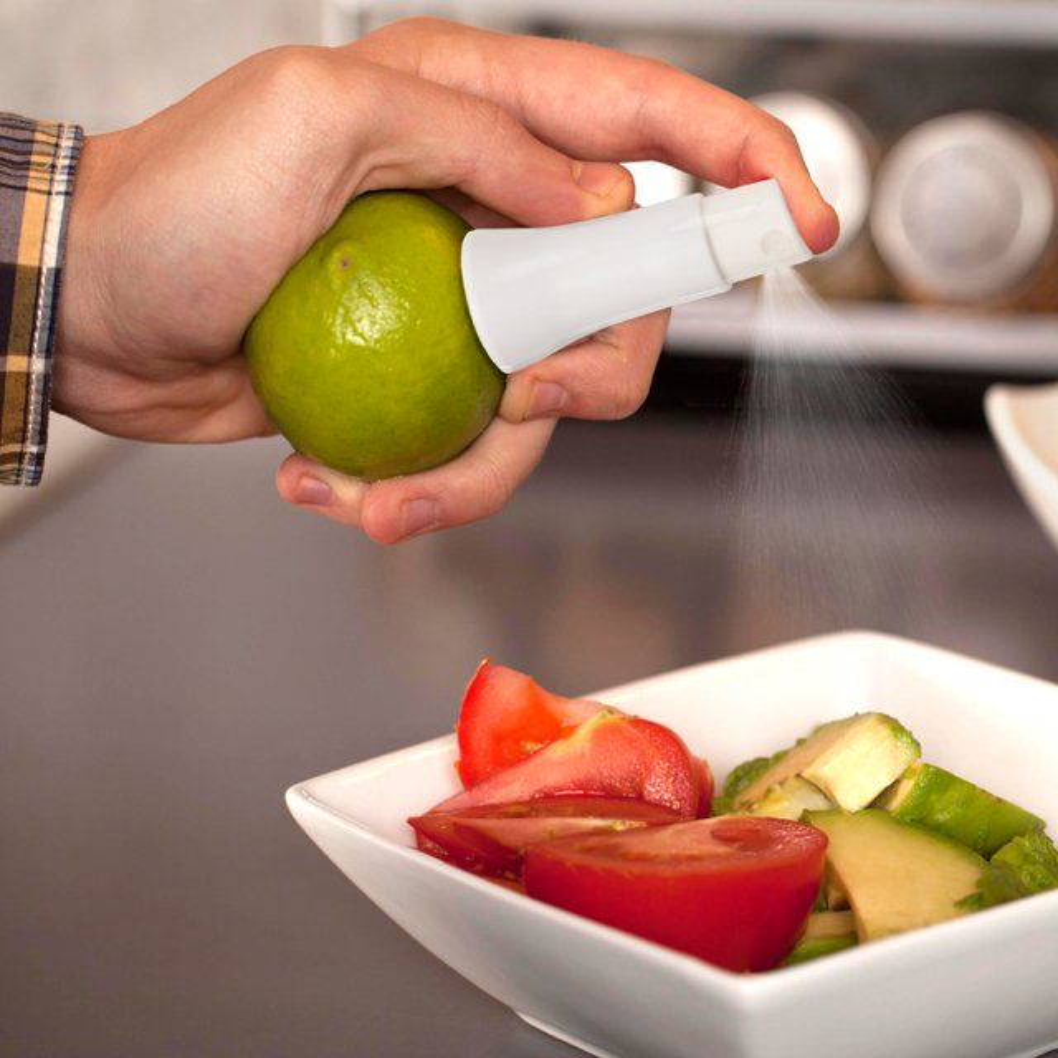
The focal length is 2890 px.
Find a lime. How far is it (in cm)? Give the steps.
Pixel: (376, 344)
Endpoints: (366, 476), (386, 192)
Size in pixels = √((386 - 366)² + (476 - 192)²) = 285 px
Actual size ≈ 6.3 cm
Depth = focal length · actual size / size in pixels = 2890 · 6.3 / 285 = 63.9 cm
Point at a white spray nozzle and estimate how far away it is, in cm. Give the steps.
Pixel: (619, 266)
Endpoints: (470, 306), (791, 220)
Size in pixels = √((791 - 470)² + (306 - 220)²) = 332 px
Actual size ≈ 7.2 cm
Depth = focal length · actual size / size in pixels = 2890 · 7.2 / 332 = 62.7 cm
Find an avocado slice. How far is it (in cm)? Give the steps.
Pixel: (842, 761)
Endpoints: (734, 799), (916, 741)
Size in pixels = √((916 - 734)² + (799 - 741)²) = 191 px
Actual size ≈ 3.9 cm
Depth = focal length · actual size / size in pixels = 2890 · 3.9 / 191 = 59.0 cm
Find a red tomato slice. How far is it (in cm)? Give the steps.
Pixel: (691, 885)
Endpoints: (523, 875), (817, 891)
Size in pixels = √((817 - 523)² + (891 - 875)²) = 294 px
Actual size ≈ 5.5 cm
Depth = focal length · actual size / size in pixels = 2890 · 5.5 / 294 = 54.1 cm
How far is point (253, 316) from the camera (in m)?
0.671
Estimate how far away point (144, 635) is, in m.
0.843
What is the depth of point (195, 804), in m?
0.700
